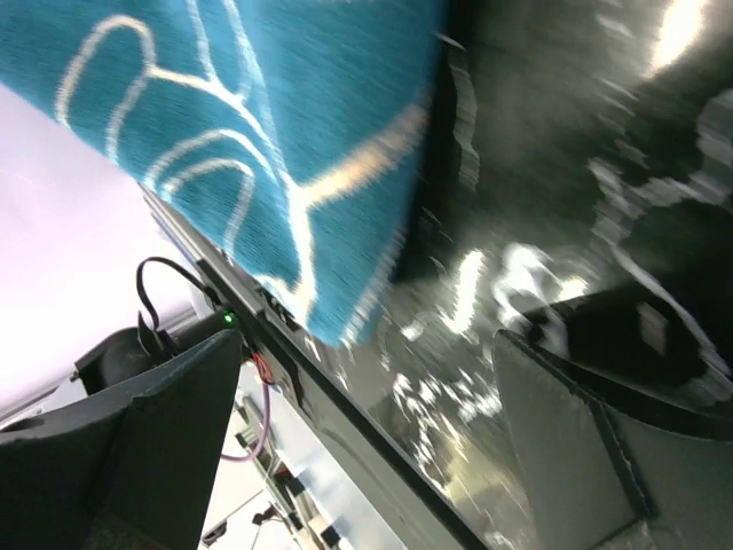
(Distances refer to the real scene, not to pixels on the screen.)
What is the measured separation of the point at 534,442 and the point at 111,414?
0.311ft

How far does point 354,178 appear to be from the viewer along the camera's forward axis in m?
0.128

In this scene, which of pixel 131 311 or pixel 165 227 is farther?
pixel 131 311

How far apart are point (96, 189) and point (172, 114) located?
1.651 feet

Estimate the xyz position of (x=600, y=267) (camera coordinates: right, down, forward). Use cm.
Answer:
(5.6, -0.3, 10.8)

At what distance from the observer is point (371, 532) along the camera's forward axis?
0.500 meters

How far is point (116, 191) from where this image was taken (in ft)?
2.021

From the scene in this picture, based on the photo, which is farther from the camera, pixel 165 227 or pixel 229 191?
pixel 165 227

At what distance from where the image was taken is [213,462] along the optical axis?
0.400 feet

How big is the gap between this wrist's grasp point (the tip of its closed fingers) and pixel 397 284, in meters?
0.047

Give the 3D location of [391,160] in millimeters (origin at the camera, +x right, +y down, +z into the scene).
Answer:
(6, -33, 124)

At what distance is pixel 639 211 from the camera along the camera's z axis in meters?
0.094

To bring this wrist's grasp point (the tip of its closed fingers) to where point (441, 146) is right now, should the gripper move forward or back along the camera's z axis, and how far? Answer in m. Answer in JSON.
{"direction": "back", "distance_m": 0.018}

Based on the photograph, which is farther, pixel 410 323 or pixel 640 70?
pixel 410 323

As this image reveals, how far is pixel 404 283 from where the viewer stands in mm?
185

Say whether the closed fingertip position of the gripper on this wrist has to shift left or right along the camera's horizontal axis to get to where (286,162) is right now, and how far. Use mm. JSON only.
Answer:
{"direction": "left", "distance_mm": 24}

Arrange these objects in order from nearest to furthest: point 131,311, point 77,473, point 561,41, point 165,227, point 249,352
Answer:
point 77,473 < point 561,41 < point 249,352 < point 165,227 < point 131,311

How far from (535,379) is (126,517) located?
92 millimetres

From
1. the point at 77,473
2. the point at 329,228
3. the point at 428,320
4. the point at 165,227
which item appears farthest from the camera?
the point at 165,227

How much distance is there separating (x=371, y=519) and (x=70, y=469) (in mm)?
464

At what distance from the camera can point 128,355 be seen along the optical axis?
0.397 metres

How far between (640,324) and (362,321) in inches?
3.51

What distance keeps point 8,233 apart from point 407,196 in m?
0.628

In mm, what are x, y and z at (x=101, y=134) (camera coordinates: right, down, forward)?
(-118, -63, 193)

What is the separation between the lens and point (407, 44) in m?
0.105

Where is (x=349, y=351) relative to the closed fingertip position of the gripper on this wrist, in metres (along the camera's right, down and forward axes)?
(-0.011, 0.025, 0.129)

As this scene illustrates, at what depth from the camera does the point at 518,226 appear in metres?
0.123
